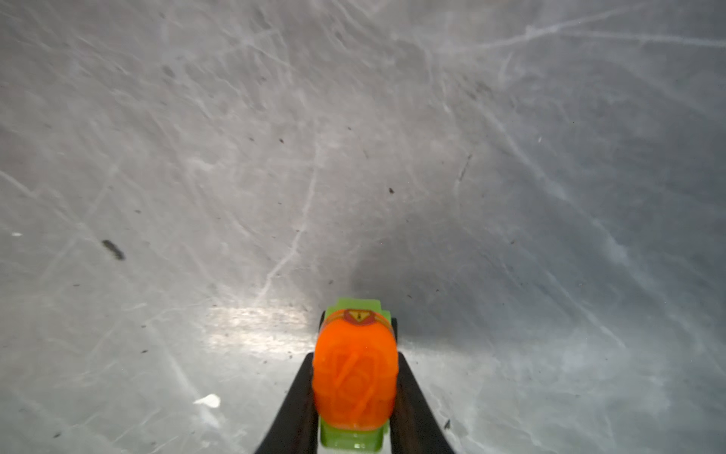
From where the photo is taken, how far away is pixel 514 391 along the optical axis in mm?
129

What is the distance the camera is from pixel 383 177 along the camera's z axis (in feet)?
0.41

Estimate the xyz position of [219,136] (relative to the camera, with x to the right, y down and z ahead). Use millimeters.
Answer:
(-66, -38, 124)

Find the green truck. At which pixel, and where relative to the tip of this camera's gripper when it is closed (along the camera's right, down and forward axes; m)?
(356, 377), offset (0.001, -0.012, -0.029)

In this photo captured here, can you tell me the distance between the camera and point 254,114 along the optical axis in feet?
0.40

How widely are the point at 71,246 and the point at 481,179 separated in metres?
0.21

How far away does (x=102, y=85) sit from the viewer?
12.4cm

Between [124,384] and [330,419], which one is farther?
[124,384]

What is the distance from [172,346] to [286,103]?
0.428 ft

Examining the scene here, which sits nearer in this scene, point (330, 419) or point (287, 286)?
point (330, 419)

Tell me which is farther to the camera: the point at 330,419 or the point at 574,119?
the point at 574,119

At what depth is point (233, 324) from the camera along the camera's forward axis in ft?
0.43

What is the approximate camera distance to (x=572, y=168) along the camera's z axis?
0.395 ft

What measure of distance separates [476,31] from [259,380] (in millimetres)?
192

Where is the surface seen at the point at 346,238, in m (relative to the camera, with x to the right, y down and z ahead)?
(-0.004, 0.009, 0.126)

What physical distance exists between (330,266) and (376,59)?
0.10 metres

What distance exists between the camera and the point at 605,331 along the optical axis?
4.94 inches

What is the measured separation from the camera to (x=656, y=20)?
0.12 metres
